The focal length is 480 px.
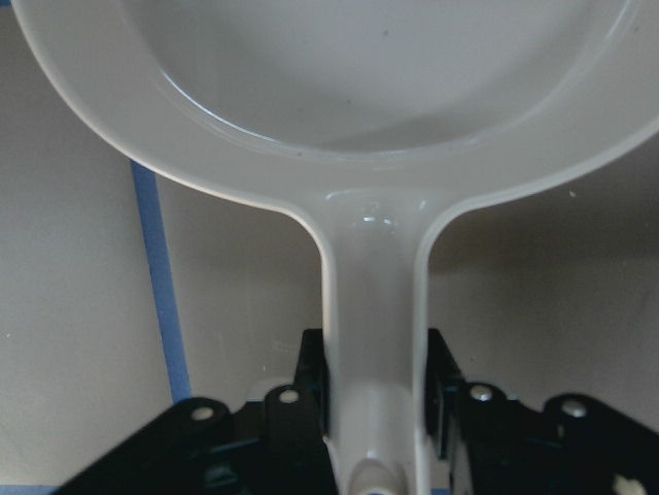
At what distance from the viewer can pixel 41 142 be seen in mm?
201

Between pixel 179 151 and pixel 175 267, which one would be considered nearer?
pixel 179 151

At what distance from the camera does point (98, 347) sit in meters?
0.21

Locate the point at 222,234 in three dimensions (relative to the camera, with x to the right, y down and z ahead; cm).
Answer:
(-4.7, -0.5, 20.1)

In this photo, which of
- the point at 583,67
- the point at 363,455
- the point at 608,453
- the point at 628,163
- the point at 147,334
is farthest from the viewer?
the point at 147,334

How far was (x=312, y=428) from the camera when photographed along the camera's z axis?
0.315 feet

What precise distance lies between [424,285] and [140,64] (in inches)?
4.72

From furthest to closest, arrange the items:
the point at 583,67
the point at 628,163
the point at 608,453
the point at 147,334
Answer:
the point at 147,334 → the point at 628,163 → the point at 583,67 → the point at 608,453

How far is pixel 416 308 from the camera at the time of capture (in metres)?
0.14

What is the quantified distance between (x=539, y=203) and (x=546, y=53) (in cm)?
5.9

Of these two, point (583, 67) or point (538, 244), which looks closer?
point (583, 67)

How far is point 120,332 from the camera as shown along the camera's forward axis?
213 millimetres

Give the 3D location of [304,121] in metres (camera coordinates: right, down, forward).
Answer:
(-0.011, -0.045, 0.171)

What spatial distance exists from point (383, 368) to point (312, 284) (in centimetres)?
7.1

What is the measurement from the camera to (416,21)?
6.36 inches

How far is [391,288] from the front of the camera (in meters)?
0.14

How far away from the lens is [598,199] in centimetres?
19.2

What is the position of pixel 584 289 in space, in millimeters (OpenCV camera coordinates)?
(104, 18, 198)

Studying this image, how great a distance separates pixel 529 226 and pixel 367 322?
0.315ft

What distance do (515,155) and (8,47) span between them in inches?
7.96

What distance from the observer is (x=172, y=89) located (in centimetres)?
16.7

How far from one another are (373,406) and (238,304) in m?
0.09

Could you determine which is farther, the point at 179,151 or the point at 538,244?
the point at 538,244
